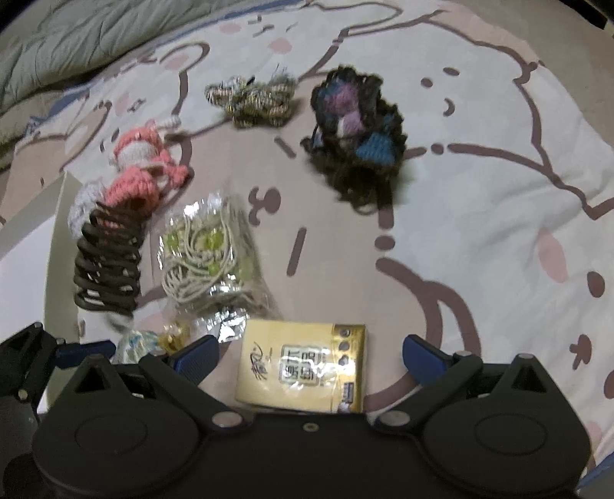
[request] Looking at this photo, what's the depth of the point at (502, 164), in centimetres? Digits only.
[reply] 19.8
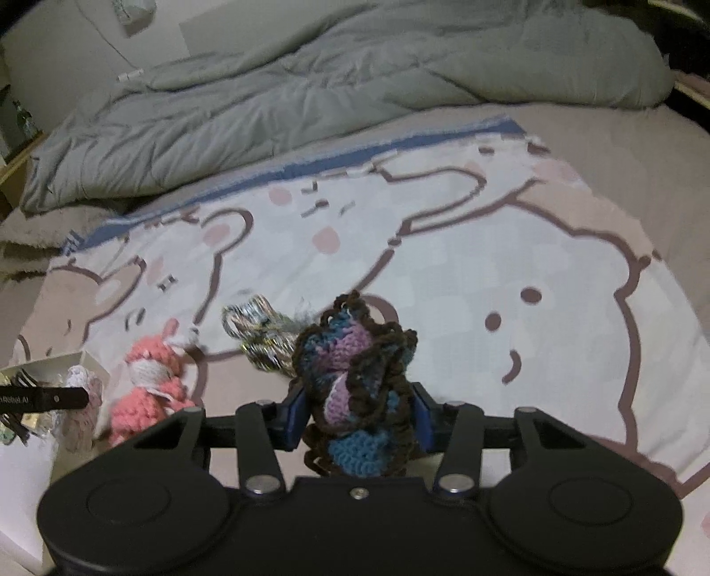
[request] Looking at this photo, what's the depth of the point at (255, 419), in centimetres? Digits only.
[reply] 8.4
